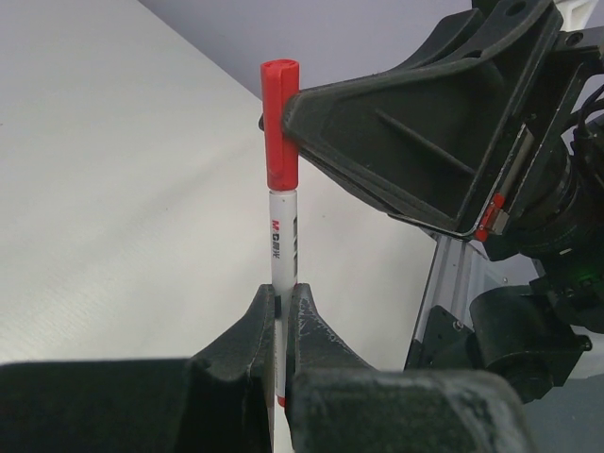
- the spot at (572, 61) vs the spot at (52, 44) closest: spot at (572, 61)
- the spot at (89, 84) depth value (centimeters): 42.2
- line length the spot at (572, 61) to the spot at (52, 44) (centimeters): 52.2
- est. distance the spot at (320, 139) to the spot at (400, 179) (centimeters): 3.7
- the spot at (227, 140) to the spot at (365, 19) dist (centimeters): 26.4
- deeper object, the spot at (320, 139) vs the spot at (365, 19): spot at (365, 19)
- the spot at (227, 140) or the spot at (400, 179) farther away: spot at (227, 140)
